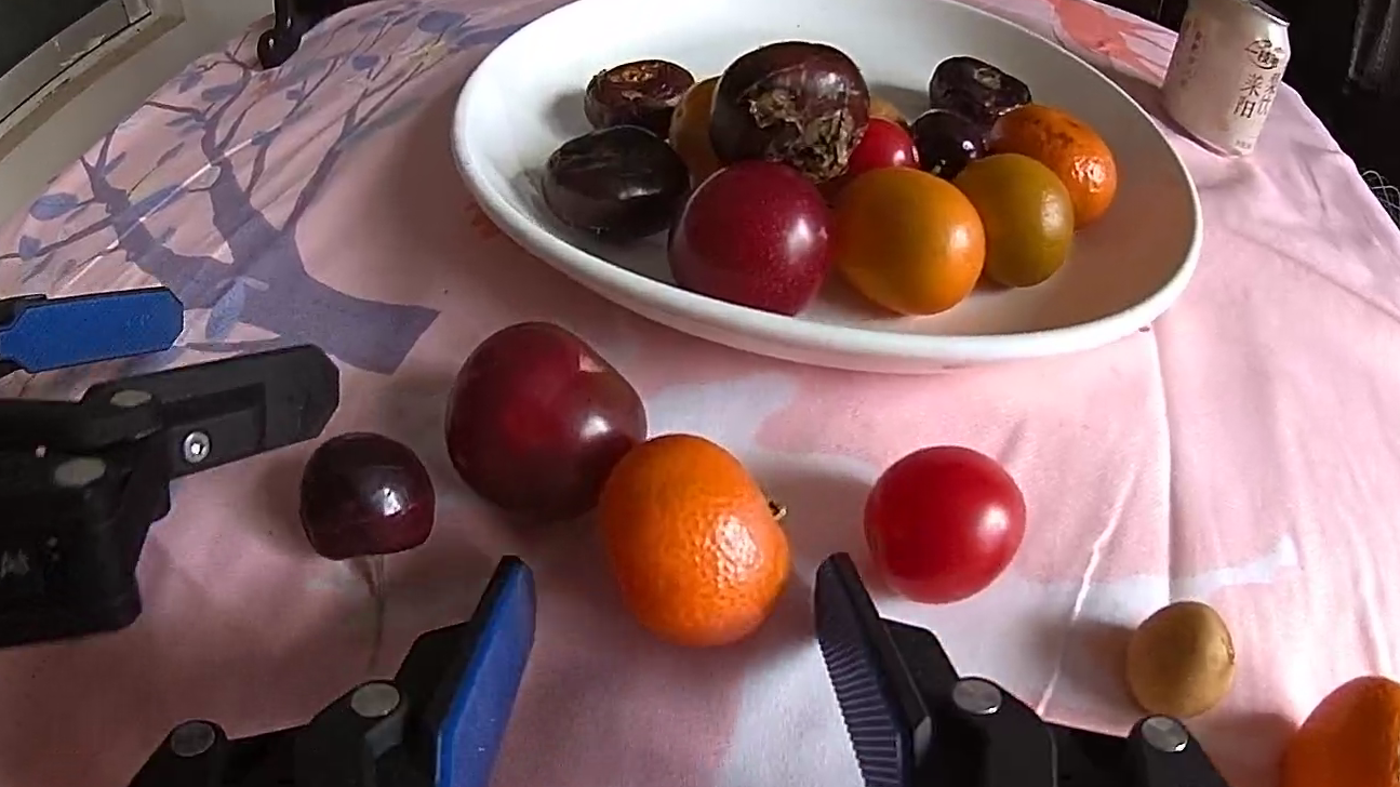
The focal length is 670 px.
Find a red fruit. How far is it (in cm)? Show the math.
Pixel: (541, 421)
Edge pixels: (482, 495), (593, 350)
Apparent size = sqrt((593 - 482)^2 + (495 - 350)^2) = 183 px
Real size: about 3.5 cm
Distance from the camera = focal length * real size / apparent size = 670 * 3.5 / 183 = 12.8 cm
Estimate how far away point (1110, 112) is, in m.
0.207
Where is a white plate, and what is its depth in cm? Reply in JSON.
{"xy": [1130, 264], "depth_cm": 15.8}
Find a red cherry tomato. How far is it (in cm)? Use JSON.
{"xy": [944, 518], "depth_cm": 11.2}
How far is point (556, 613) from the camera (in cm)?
12.8
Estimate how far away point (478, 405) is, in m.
0.121
